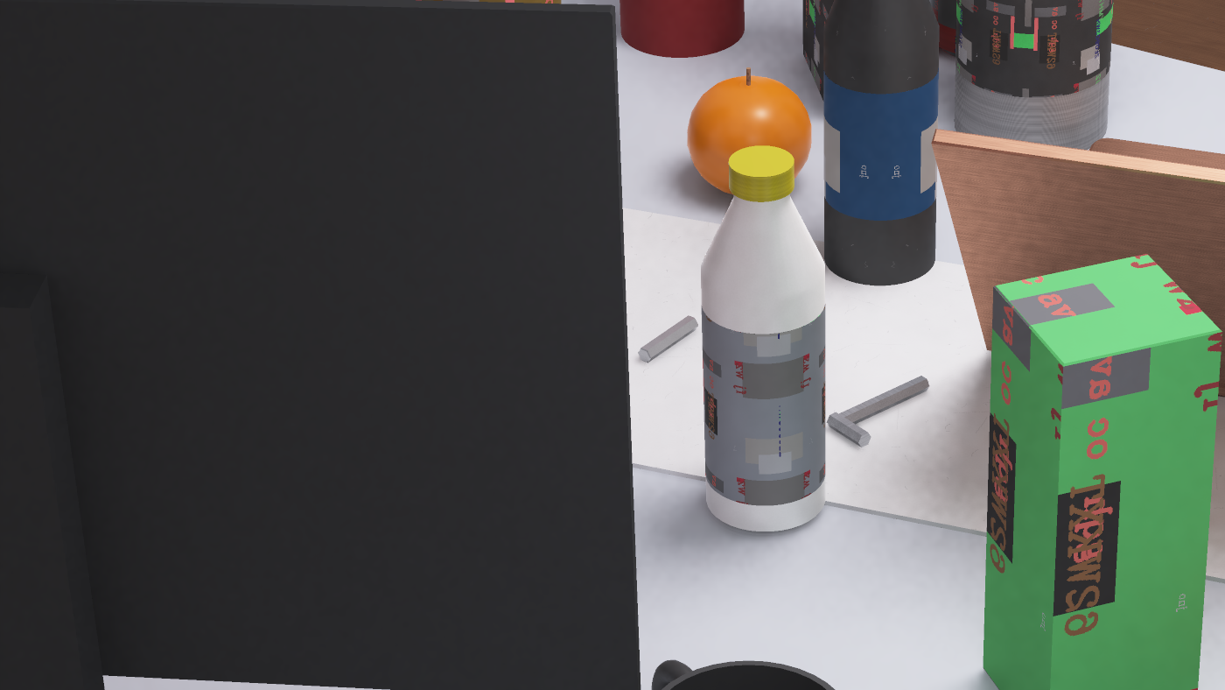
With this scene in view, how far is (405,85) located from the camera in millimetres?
1261

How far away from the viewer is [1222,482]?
1666mm

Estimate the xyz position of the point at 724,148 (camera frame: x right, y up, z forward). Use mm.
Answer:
(62, 108, 1891)

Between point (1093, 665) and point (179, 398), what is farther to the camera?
point (1093, 665)

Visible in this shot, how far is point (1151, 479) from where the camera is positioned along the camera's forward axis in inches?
56.51

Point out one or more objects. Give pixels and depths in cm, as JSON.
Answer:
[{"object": "box", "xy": [1099, 480], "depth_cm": 142.6}]

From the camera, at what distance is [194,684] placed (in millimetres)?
1561

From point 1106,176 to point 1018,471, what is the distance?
17.3 cm

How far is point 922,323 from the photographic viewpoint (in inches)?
70.91

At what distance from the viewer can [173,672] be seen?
4.657 ft

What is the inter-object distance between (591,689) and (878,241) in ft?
1.61

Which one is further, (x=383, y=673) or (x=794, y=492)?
(x=794, y=492)

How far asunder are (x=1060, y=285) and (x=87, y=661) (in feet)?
1.42

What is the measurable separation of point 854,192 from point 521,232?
549mm

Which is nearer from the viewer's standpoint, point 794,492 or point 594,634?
point 594,634

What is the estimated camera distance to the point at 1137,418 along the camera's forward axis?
1417mm

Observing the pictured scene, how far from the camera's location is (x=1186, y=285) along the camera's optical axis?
1.64 metres

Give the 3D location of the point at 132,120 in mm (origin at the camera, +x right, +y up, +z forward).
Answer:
(-179, 84, 1283)
